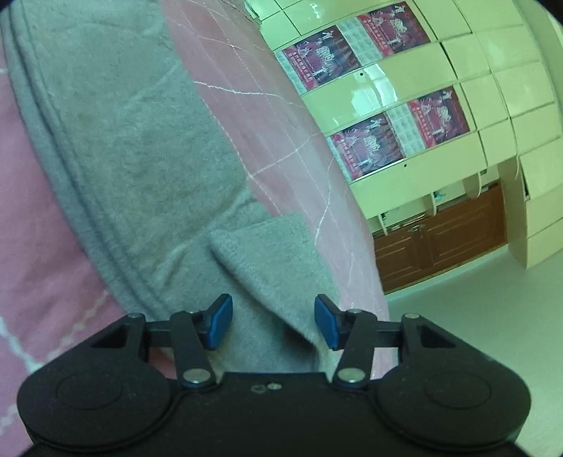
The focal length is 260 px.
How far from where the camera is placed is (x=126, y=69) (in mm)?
134

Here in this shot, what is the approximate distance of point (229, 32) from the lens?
48.6 centimetres

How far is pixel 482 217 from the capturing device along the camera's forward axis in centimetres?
213.2

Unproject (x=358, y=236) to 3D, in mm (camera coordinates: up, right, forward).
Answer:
(11, 271, 851)

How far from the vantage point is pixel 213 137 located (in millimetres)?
207

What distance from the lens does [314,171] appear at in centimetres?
63.3

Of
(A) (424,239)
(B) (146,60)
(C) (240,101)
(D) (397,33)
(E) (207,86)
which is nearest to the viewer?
(B) (146,60)

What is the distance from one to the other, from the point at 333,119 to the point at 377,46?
658 millimetres

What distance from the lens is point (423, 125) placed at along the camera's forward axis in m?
1.566

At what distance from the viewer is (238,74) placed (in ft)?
1.324

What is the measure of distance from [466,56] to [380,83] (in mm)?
783

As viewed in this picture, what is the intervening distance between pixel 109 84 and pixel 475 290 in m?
3.040

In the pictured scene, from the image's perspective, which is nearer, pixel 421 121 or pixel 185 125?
pixel 185 125

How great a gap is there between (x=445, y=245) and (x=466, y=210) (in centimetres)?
44.3

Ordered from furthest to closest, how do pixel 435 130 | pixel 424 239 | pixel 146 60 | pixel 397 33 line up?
pixel 424 239
pixel 435 130
pixel 397 33
pixel 146 60

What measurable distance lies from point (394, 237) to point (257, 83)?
231.7 cm

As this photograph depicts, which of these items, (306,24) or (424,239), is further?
(424,239)

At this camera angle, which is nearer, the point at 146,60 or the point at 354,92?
the point at 146,60

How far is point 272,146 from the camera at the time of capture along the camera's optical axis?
0.404m

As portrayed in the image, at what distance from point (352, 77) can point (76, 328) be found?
1943 millimetres

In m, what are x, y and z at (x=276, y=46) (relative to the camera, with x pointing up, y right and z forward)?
(1.368, -0.005, 1.503)

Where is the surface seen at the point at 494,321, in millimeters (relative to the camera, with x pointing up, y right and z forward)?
(-765, 2020, 1734)

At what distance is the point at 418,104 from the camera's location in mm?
1504
